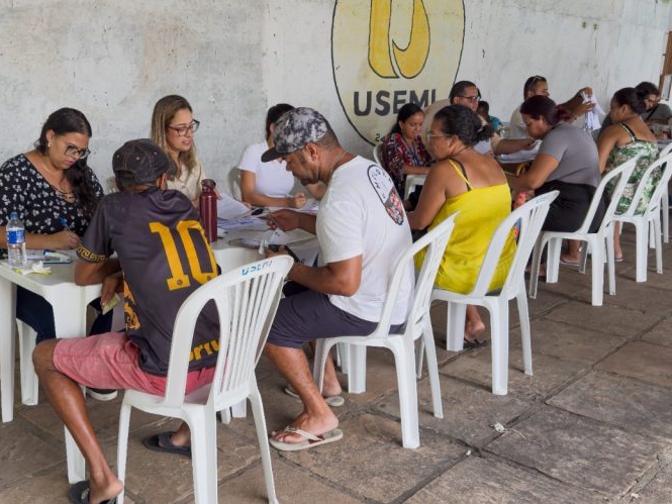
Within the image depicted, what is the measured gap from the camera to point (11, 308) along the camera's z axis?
2624 mm

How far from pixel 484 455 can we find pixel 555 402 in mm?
604

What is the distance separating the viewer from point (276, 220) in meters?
2.84

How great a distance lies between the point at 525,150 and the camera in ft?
18.2

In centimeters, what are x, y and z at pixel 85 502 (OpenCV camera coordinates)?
(-77, 77, 218)

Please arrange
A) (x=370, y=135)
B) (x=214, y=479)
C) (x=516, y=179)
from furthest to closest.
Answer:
(x=370, y=135) > (x=516, y=179) > (x=214, y=479)

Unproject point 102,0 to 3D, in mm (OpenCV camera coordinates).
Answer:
(-1444, -1558, 4437)

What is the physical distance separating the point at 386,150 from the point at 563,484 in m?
2.66

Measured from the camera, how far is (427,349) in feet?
9.63

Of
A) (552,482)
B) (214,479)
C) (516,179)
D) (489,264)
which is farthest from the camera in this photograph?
(516,179)

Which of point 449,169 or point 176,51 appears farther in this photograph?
point 176,51

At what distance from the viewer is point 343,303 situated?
2.56 meters

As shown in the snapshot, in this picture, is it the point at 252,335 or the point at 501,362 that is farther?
the point at 501,362

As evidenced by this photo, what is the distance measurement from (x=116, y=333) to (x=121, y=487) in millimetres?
460

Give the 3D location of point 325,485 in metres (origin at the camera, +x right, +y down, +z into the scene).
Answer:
(-0.03, 0.76, 2.39)

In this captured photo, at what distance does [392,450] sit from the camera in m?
2.64

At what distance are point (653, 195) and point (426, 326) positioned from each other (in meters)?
2.75

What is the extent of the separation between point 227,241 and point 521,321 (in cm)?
142

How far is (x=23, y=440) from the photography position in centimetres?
258

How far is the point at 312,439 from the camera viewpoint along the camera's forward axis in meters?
2.63

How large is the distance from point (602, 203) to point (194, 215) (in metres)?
3.03

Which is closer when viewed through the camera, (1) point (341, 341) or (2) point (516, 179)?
(1) point (341, 341)

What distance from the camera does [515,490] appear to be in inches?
95.5
